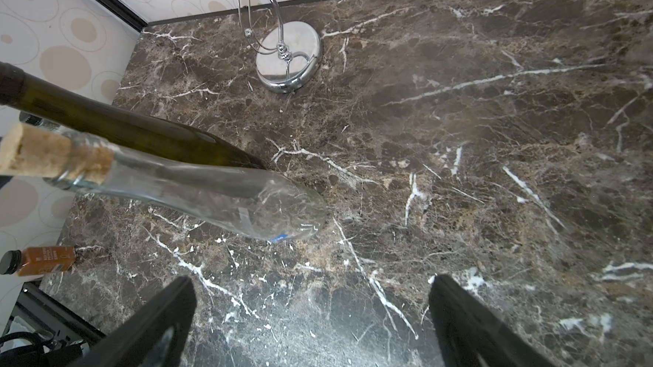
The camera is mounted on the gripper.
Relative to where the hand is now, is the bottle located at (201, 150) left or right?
Left
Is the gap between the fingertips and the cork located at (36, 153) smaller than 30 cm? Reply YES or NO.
YES
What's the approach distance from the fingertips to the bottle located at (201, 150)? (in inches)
8.7 in
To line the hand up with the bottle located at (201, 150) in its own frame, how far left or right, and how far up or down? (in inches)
5.7 in left, 2.2 in down
